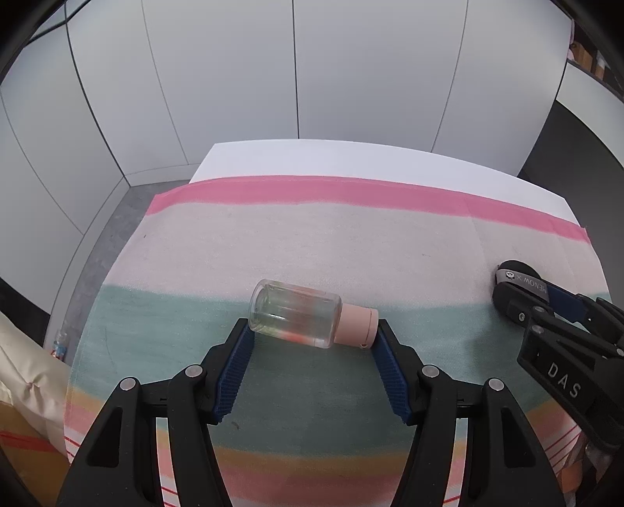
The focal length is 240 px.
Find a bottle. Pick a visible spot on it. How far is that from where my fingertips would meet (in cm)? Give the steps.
Where the fingertips would meet: at (310, 326), depth ~ 13.1 cm
Bottle: at (289, 312), depth ~ 10.2 cm
Ahead = object depth - fingertip depth = 10.2 - 13.1 = -2.9 cm
Right of the fingertips ~ -0.9 cm
Down from the fingertips ~ -1.4 cm
Straight-line distance = sqrt(ahead**2 + right**2 + down**2) = sqrt((-2.9)**2 + (-0.9)**2 + (-1.4)**2) = 3.3 cm
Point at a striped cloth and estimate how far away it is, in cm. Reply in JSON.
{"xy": [312, 432], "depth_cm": 10.1}
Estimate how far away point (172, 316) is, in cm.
13.3
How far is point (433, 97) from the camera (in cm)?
53.2
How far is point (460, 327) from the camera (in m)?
0.13
